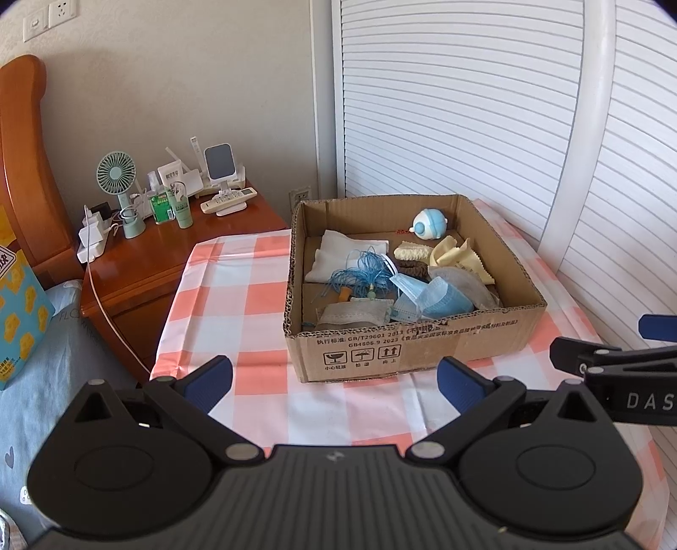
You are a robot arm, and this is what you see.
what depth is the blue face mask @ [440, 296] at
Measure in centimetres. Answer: Looks like 26.4 centimetres.
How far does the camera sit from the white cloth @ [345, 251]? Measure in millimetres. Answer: 421 millimetres from the camera.
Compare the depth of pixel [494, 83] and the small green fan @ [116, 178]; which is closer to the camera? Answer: pixel [494, 83]
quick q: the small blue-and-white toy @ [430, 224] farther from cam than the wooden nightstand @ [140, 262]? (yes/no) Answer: No
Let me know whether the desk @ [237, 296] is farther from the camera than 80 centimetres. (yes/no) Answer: No
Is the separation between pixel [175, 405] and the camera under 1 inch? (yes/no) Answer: No
